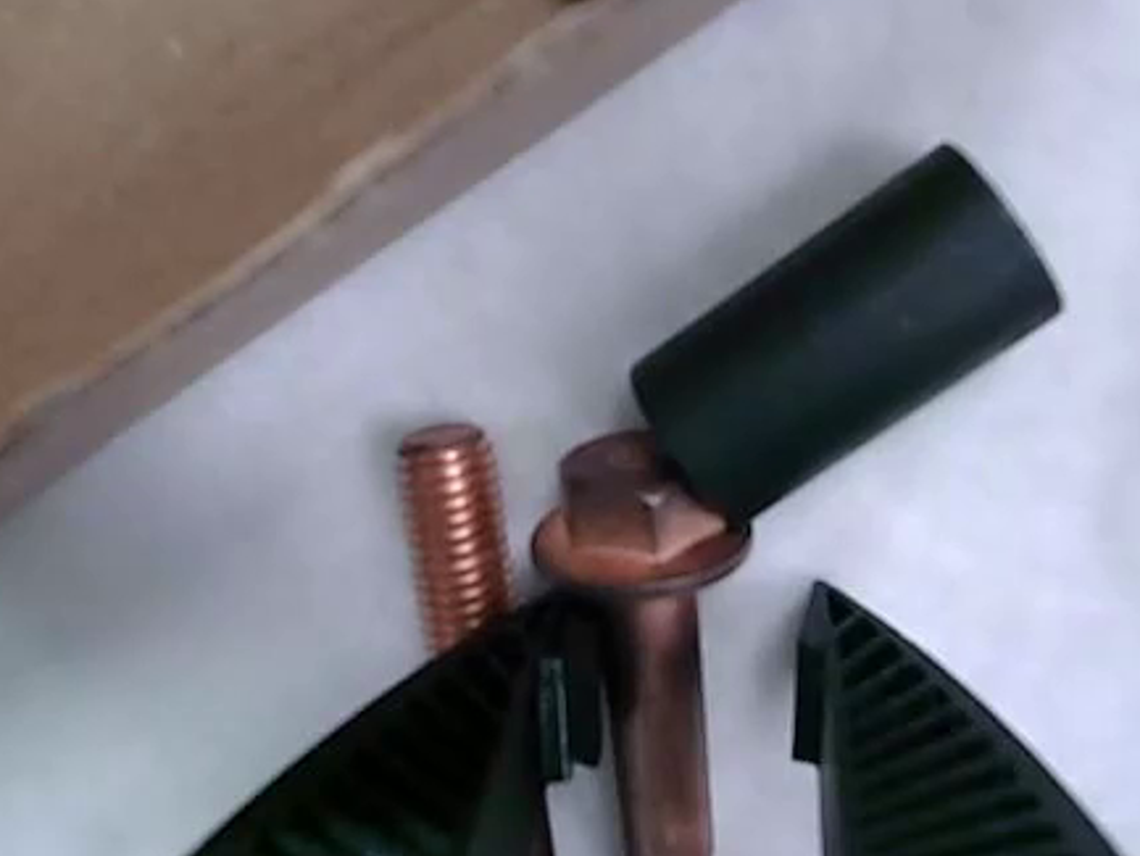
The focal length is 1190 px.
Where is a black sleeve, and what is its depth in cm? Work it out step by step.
Location: (843, 362)
Opposite edges: (659, 457), (1016, 219)
Size in the image = sqrt((1016 - 659)^2 + (457 - 219)^2) = 429 px
Actual size: about 3.7 cm
Distance = focal length * actual size / size in the image = 1190 * 3.7 / 429 = 10.3 cm
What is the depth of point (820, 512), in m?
0.124
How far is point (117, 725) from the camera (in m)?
0.136
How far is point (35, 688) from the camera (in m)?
0.135
